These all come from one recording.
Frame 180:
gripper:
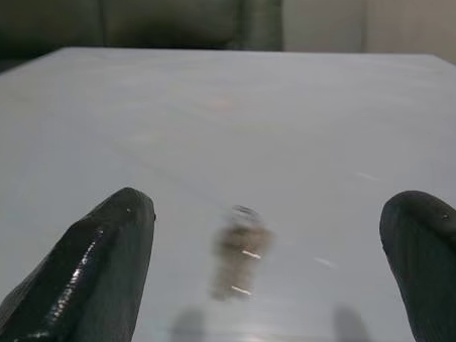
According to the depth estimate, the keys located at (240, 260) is 25 cm from the camera.
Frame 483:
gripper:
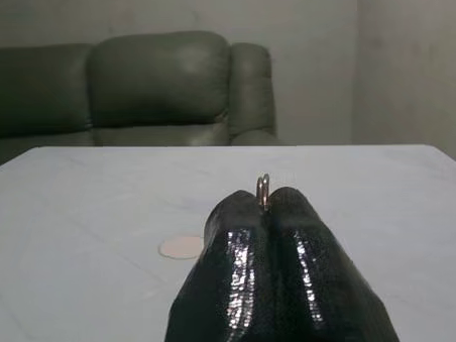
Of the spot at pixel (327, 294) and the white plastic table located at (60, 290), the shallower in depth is the spot at pixel (327, 294).
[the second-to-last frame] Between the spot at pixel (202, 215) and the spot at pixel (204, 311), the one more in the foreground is the spot at pixel (204, 311).
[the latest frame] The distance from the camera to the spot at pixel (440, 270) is 37 cm.
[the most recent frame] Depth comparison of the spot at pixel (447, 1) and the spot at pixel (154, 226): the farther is the spot at pixel (447, 1).
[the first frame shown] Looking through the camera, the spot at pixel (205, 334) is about 20 cm away.
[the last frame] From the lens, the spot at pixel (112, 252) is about 42 cm away.
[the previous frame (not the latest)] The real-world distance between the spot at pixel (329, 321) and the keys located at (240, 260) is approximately 6 cm.
